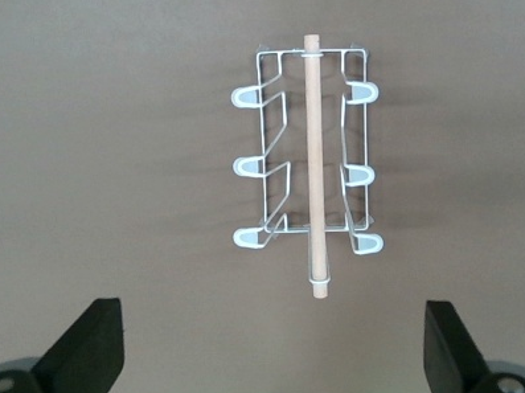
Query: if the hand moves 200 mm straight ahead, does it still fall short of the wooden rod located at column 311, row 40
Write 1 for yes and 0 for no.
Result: 1
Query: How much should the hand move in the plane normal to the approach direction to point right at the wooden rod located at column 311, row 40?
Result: right 1.5 cm, then up 12.3 cm
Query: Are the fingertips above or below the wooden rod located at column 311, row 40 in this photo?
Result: below
